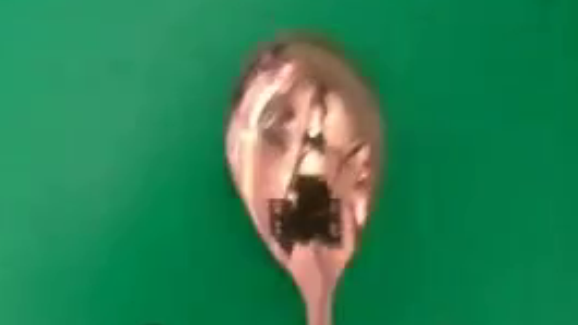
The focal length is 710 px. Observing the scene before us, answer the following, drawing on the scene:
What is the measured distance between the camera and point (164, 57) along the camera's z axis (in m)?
0.172

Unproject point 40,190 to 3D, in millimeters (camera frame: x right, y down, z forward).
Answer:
(-60, 7, 168)

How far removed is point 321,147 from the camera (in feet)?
0.535

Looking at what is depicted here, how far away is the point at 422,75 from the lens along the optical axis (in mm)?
177

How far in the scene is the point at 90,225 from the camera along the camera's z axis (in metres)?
0.169

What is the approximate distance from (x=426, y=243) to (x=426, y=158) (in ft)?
0.069

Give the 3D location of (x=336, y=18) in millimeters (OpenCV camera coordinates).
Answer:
(11, -34, 175)

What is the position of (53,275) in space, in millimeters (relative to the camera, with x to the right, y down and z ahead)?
(-58, 28, 168)

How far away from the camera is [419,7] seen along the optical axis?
0.581ft

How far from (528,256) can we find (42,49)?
0.129m

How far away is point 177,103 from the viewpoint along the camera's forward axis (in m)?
0.172

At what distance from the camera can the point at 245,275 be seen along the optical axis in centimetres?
17.2

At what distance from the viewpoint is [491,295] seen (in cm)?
17.8

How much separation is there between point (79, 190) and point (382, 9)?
0.279ft

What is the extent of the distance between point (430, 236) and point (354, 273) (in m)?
0.021

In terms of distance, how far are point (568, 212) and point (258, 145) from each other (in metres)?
0.080

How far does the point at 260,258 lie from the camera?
0.173 meters

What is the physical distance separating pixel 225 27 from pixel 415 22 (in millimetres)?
46
